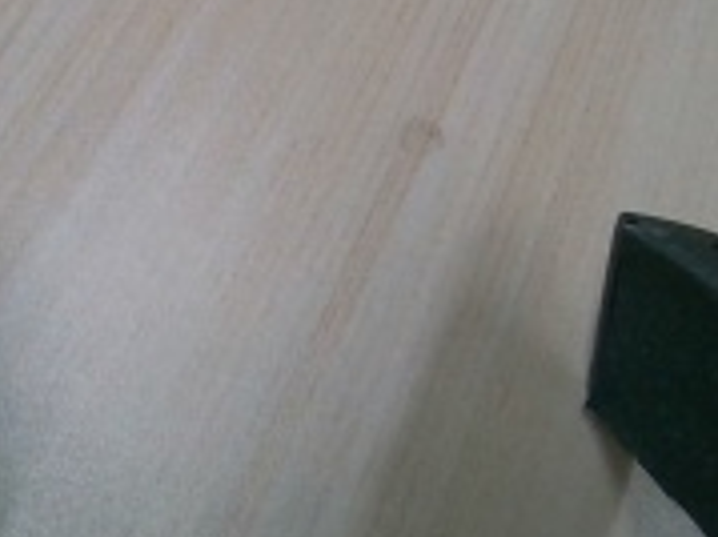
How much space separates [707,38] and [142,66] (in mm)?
84

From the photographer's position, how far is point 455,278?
4.54 inches

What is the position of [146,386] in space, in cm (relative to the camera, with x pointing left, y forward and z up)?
(2.5, 10.1, -1.4)

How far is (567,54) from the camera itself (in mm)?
135

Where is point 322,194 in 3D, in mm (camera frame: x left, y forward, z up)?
(5, 117, 10)

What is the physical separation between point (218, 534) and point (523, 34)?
8.5 cm

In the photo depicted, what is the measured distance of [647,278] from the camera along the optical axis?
89 mm

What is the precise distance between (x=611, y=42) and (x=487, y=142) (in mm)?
28

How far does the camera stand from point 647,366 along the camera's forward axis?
9.1 centimetres

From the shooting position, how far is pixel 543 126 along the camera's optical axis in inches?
5.05

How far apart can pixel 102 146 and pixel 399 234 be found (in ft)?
0.14

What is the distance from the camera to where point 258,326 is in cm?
10.7

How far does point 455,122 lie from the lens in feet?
0.41

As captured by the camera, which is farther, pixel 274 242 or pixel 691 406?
pixel 274 242

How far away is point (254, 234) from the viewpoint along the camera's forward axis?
4.43 inches

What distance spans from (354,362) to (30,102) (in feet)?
0.19

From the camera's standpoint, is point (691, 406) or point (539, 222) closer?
point (691, 406)

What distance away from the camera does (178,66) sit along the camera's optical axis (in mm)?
122

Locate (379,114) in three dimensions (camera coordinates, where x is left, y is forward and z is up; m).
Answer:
(-0.002, 0.124, 0.022)

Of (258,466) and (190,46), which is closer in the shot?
(258,466)

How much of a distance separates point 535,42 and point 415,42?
18mm
